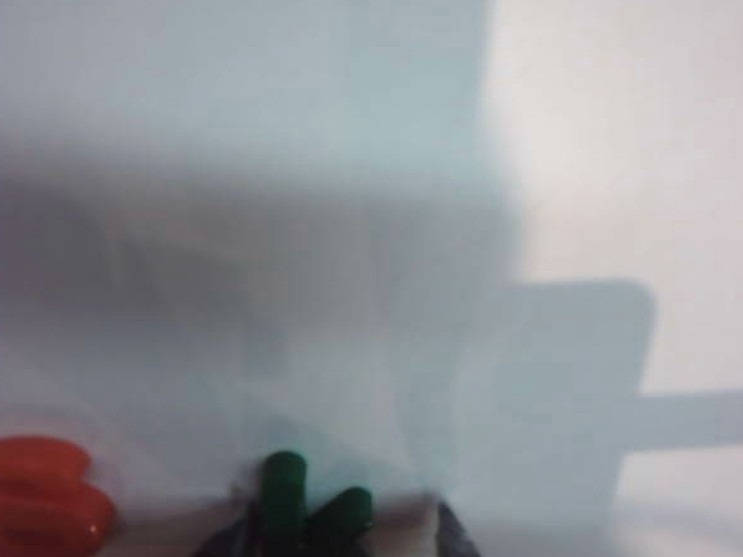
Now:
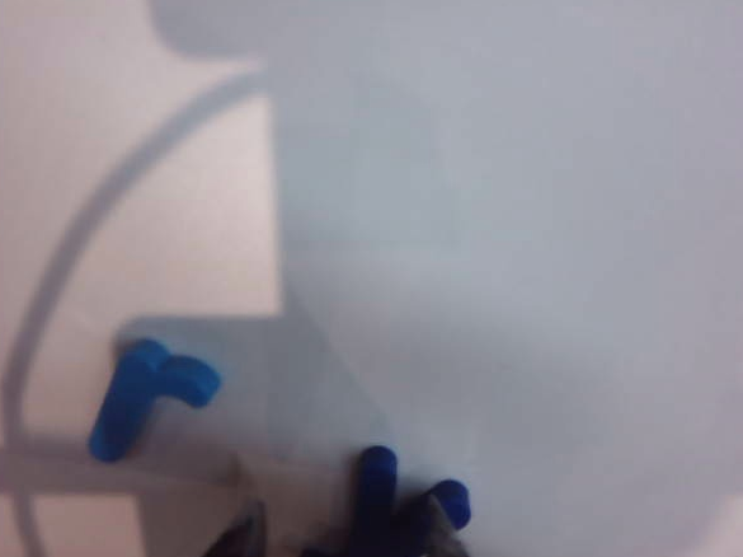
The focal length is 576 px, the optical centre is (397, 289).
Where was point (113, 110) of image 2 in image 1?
out of view
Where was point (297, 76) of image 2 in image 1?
out of view
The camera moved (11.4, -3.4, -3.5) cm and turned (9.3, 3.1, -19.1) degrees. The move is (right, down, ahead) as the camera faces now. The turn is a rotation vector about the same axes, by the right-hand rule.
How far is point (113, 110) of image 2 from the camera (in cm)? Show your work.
In image 1: out of view, so can't triangulate
Depth by eye ≈ 9.1 cm
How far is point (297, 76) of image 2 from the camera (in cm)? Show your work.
In image 1: out of view, so can't triangulate
Depth by eye ≈ 8.9 cm
